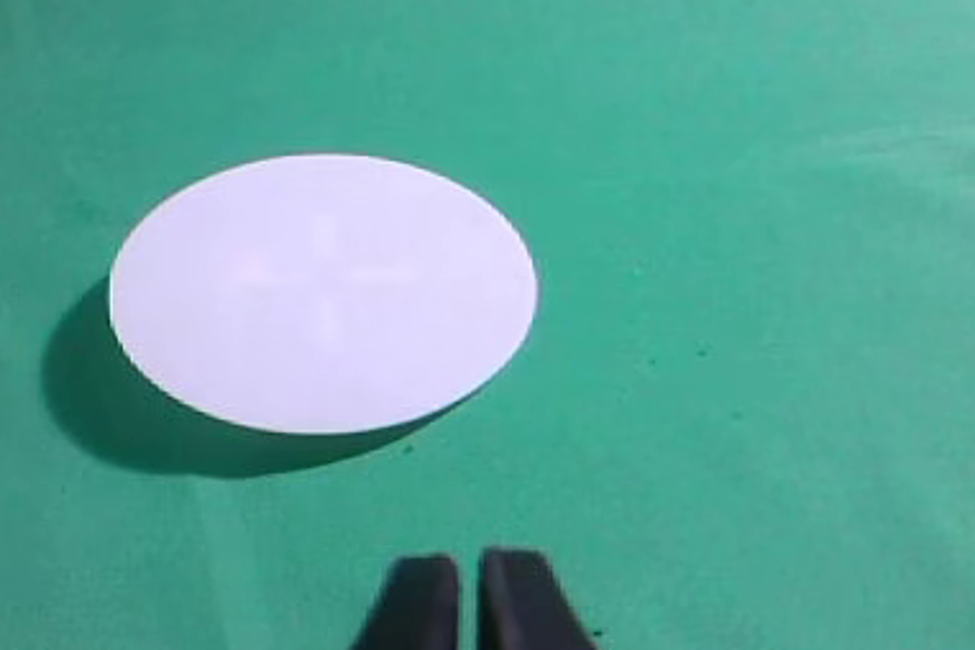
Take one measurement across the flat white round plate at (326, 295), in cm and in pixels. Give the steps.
Physical span: about 11.0 cm
Edges: (108, 294), (538, 294)
Apparent span = 538 - 108 = 430 px
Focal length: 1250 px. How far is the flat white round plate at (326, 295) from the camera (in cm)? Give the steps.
Distance from the camera = focal length * physical span / apparent span = 1250 * 11.0 / 430 = 32.0 cm
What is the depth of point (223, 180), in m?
0.357
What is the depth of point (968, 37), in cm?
39.3
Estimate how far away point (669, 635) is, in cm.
24.1
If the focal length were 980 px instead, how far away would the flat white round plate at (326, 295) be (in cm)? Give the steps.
Distance from the camera = focal length * physical span / apparent span = 980 * 11.0 / 430 = 25.1 cm
